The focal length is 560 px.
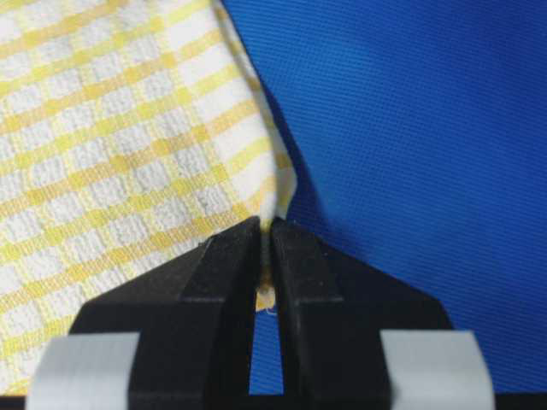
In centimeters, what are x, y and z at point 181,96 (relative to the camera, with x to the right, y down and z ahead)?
(-2.9, -3.8, 18.1)

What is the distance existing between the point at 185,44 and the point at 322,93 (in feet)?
0.158

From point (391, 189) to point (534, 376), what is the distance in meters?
0.072

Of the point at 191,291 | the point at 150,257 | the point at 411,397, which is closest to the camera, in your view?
the point at 411,397

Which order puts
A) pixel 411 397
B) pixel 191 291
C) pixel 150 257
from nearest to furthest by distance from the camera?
1. pixel 411 397
2. pixel 191 291
3. pixel 150 257

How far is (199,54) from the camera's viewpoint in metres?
0.182

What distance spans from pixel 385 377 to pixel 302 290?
2.3 centimetres

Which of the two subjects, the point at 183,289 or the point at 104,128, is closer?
the point at 183,289

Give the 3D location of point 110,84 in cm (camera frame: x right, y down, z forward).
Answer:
(-5.2, -4.2, 18.1)

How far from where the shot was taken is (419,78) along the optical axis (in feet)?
0.612

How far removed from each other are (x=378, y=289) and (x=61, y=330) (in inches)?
4.39

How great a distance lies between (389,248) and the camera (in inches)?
6.98

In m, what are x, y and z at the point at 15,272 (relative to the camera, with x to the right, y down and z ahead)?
(-0.078, 0.018, 0.169)

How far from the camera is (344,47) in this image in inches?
7.40

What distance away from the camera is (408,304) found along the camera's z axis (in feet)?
0.281

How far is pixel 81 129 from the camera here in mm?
177

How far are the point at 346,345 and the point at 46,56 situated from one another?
0.498 feet

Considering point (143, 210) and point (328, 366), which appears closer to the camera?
point (328, 366)

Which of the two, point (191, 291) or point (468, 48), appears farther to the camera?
point (468, 48)

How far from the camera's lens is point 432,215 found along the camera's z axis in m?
0.179

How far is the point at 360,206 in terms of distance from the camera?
0.180 m

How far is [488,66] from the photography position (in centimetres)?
18.7

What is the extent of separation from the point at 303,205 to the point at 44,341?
0.294 feet
